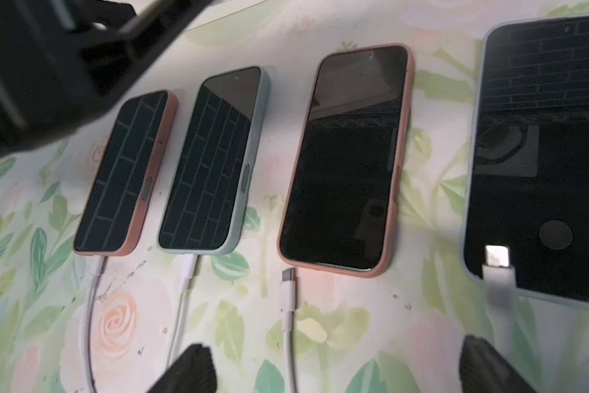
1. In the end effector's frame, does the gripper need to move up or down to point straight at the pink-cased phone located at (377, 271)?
down
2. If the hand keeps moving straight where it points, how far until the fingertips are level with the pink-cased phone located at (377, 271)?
8.8 cm
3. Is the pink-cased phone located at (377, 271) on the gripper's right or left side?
right
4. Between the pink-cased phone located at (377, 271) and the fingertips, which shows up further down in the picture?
the fingertips
